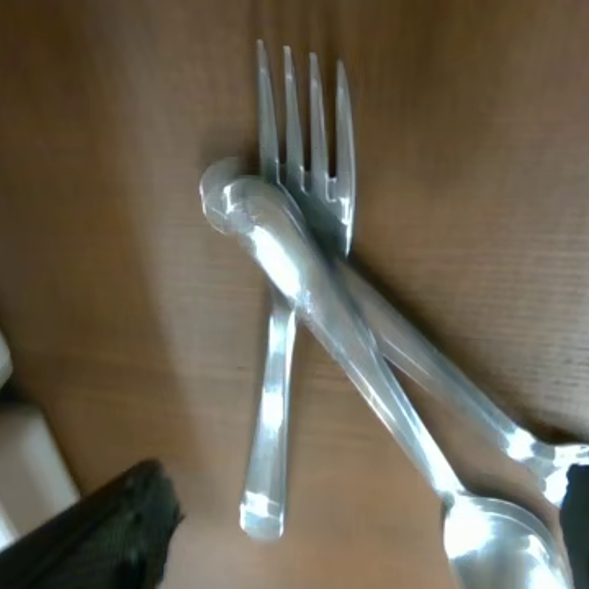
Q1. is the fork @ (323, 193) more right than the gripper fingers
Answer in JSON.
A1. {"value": false}

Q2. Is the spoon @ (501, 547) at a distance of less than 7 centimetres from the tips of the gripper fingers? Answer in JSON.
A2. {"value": false}

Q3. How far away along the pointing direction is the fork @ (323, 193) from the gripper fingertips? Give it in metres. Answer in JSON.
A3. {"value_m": 0.065}

